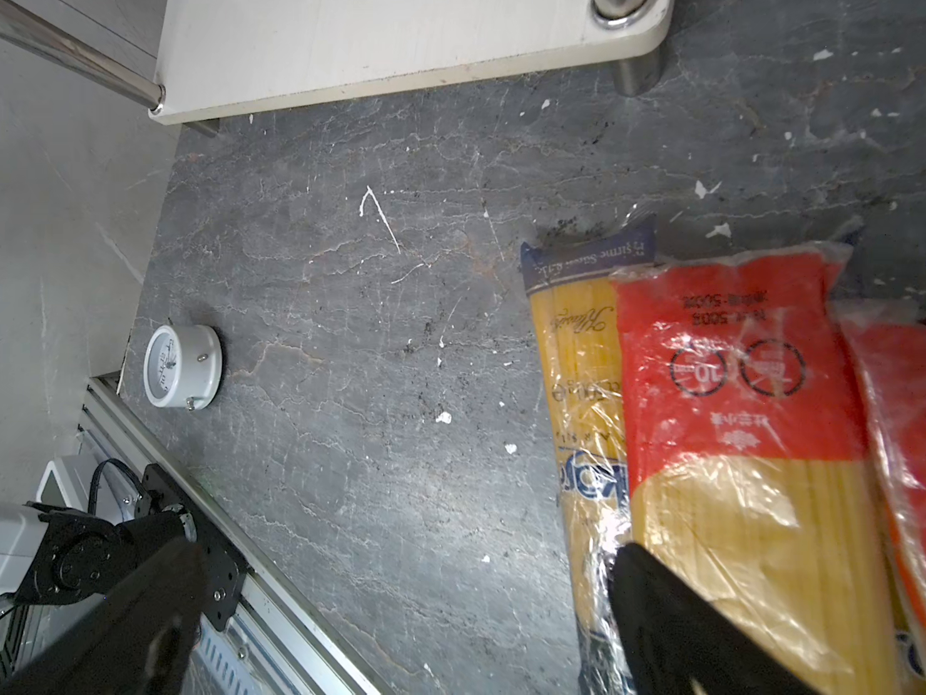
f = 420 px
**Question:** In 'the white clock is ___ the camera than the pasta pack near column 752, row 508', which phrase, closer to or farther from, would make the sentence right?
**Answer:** farther from

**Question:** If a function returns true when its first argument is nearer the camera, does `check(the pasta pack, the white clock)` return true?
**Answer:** yes

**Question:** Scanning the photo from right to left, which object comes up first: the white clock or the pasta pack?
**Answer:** the pasta pack

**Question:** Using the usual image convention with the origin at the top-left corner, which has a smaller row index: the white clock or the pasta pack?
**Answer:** the white clock

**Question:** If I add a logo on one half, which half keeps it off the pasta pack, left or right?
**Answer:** left

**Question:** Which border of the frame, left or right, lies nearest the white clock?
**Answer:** left

